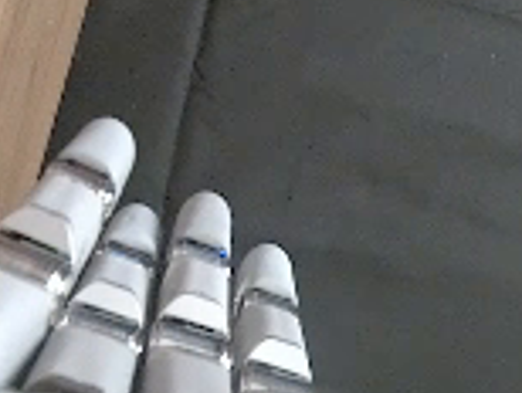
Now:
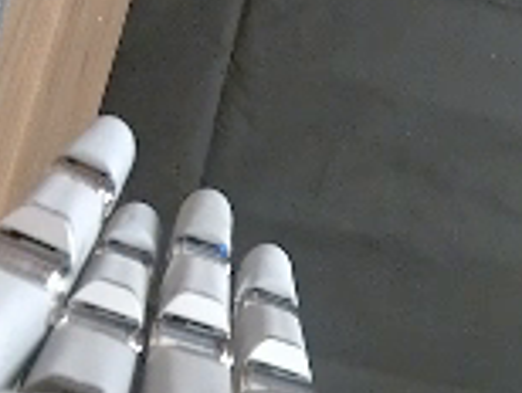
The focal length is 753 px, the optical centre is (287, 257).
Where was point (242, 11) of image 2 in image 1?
[206, 16]
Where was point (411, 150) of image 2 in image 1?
[385, 160]
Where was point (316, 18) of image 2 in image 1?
[284, 22]
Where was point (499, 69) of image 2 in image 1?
[475, 75]
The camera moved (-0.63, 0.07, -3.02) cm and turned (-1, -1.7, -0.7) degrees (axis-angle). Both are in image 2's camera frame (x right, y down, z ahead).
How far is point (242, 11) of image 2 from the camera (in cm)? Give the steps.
Same point in image 1: (206, 16)
Lens distortion: small, but non-square pixels can throw off triangulation
Depth by eye ≈ 58.8 cm
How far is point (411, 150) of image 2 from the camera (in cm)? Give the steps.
Same point in image 1: (385, 160)
Lens distortion: small, but non-square pixels can throw off triangulation
Depth by eye ≈ 60.7 cm
